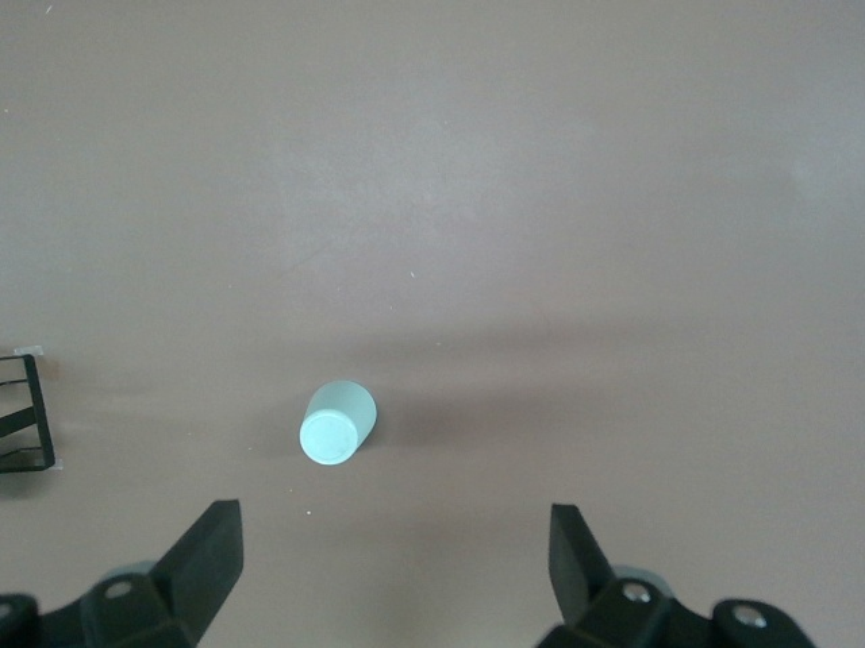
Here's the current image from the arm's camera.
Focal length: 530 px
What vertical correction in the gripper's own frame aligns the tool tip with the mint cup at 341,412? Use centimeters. 6.2cm down
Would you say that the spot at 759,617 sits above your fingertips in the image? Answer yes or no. No
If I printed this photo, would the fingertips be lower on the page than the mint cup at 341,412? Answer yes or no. Yes
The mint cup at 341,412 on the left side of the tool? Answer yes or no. Yes
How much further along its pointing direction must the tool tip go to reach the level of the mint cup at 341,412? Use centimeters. About 33.3cm
